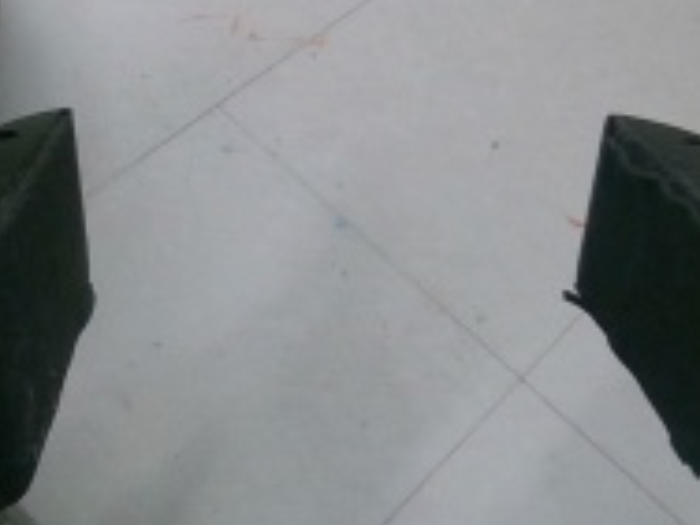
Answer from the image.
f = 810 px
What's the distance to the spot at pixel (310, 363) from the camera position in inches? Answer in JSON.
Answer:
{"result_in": 6.3}
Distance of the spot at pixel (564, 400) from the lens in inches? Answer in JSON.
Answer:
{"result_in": 6.4}
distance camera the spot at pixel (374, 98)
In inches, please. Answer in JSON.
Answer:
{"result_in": 7.6}
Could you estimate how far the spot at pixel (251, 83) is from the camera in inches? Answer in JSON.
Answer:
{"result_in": 7.5}
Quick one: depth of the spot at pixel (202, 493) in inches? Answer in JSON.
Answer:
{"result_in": 5.7}
